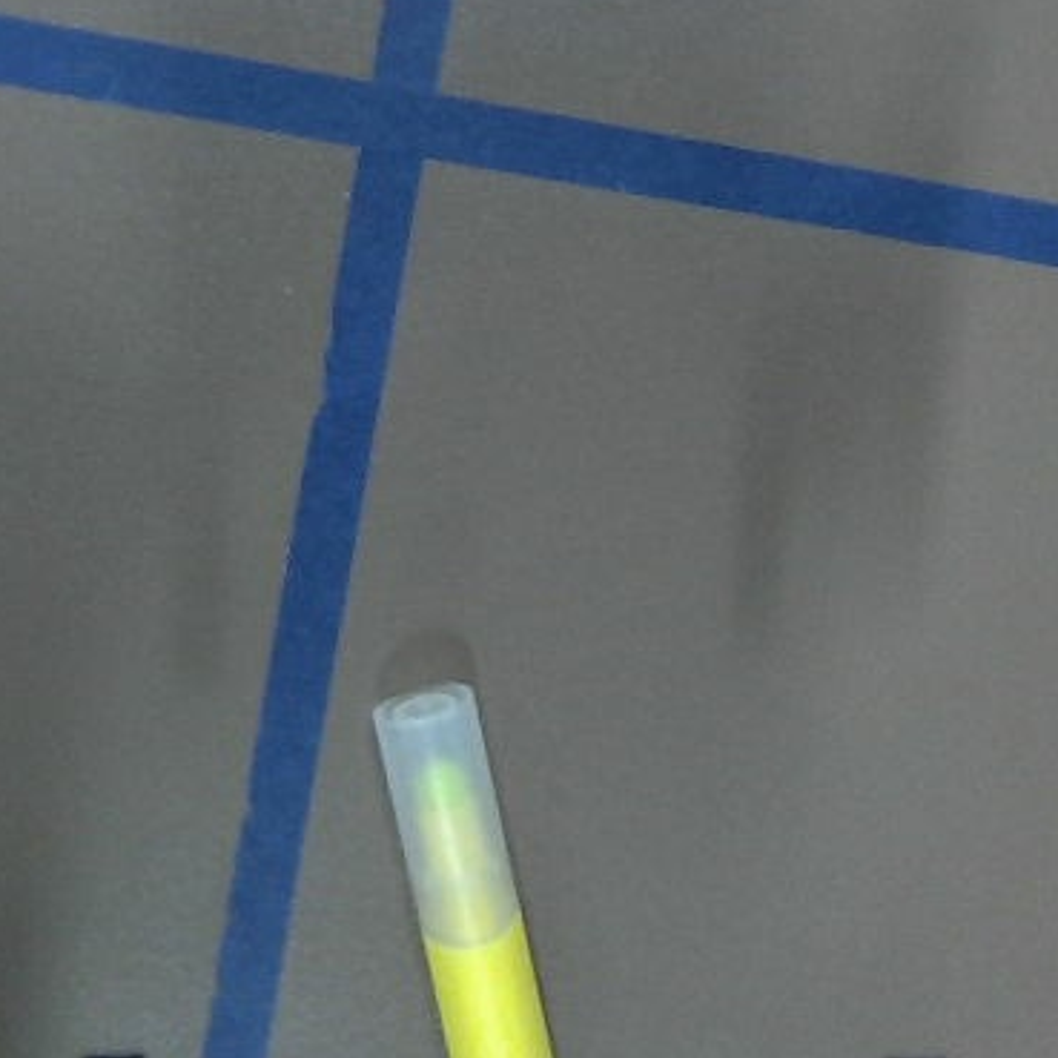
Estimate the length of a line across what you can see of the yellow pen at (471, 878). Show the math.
True span ≈ 1.5 cm
Opposite edges: (413, 891), (509, 870)
Apparent span = √((509 - 413)² + (891 - 870)²) = 98 px
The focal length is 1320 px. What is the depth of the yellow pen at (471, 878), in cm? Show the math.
Depth = focal length × true span / apparent span = 1320 × 1.5 / 98 = 20.2 cm
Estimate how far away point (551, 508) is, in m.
0.209
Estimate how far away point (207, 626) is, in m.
0.205
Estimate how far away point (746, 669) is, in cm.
21.4
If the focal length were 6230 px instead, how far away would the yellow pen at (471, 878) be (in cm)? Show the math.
Depth = focal length × true span / apparent span = 6230 × 1.5 / 98 = 95.4 cm
